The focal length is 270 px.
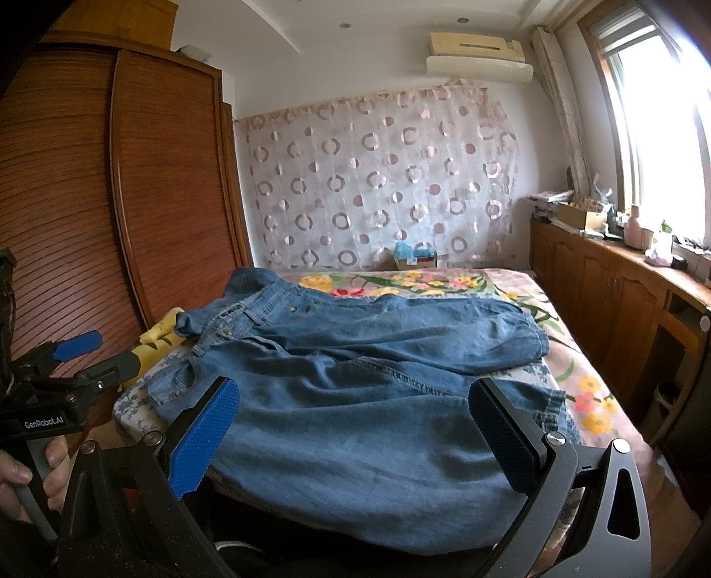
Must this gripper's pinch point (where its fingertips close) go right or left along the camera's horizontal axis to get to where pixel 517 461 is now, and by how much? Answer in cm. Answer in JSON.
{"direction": "right", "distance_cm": 4.9}

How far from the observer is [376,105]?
1.611 metres

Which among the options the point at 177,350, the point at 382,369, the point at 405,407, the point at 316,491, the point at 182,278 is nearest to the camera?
the point at 316,491

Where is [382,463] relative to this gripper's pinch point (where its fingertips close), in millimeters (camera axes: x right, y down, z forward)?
(18, 69, 35)

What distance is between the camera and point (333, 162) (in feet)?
6.066

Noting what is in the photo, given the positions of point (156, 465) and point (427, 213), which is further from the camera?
point (427, 213)

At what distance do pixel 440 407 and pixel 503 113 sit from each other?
2147 mm

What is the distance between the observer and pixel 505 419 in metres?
0.075

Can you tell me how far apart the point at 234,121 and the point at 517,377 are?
2.596m

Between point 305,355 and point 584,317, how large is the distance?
1483 mm

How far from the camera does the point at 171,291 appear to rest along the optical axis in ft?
3.011

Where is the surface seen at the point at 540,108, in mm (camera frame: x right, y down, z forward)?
(1389, -1467, 1309)

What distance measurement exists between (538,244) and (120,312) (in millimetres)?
2345

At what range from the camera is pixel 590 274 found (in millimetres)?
1020

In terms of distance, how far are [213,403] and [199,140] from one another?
138.2 cm

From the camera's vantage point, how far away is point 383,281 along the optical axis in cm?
129.3

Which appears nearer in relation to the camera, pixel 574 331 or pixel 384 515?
pixel 384 515

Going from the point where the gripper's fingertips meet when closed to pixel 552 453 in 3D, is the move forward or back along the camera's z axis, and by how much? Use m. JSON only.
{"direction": "back", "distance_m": 0.074}

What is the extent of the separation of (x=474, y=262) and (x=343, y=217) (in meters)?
1.025

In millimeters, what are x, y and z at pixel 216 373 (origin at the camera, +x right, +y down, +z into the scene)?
(-151, 74, 269)

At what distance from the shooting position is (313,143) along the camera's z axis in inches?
71.42

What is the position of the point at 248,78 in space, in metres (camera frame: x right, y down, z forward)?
(-0.930, -1.999, 1.684)

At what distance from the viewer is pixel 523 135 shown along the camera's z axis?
4.750ft

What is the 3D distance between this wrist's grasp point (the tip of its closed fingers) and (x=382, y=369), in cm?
11.1

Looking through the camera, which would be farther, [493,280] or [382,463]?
[493,280]

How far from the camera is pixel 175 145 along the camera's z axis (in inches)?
33.53

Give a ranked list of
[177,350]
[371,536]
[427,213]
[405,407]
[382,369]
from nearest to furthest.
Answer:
[371,536], [405,407], [382,369], [177,350], [427,213]
